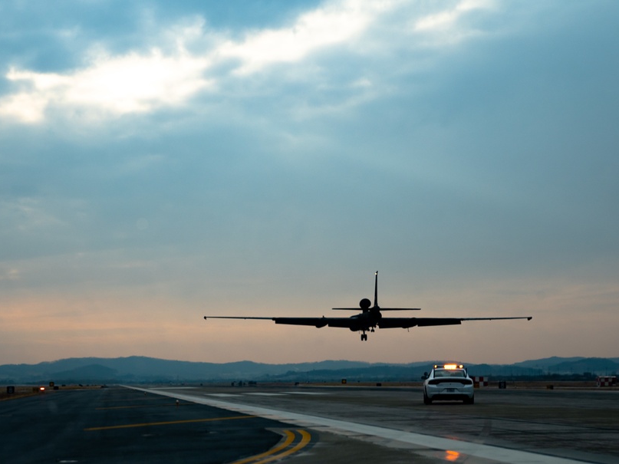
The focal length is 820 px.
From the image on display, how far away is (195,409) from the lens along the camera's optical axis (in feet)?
108

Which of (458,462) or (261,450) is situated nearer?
(458,462)

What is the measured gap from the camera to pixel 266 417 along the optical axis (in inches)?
1020

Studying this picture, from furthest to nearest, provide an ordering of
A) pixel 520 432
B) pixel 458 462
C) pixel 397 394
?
pixel 397 394, pixel 520 432, pixel 458 462

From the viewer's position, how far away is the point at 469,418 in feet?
80.2

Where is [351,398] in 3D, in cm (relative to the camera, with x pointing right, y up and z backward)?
(235, -929, -4563)

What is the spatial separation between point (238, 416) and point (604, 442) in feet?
44.5

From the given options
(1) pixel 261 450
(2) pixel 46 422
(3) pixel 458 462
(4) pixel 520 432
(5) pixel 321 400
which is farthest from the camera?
(5) pixel 321 400

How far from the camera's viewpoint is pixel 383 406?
34246 millimetres

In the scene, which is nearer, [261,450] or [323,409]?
[261,450]

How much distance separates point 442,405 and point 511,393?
2215 centimetres

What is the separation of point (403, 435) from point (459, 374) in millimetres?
18381

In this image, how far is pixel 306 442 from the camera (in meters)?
16.5

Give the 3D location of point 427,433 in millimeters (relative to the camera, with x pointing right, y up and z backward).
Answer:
(2665, -4559, -18536)

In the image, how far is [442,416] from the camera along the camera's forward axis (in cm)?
2529

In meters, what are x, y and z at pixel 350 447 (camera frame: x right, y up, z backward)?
(0.77, -4.04, -15.33)

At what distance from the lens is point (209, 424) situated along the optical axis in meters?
22.9

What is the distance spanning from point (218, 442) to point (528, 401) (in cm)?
2431

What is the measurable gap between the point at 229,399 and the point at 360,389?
35286 mm

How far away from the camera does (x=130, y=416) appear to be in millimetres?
27872

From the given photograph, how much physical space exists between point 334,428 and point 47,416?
14404mm

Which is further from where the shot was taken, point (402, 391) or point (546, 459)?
point (402, 391)

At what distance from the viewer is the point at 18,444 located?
17.4 m
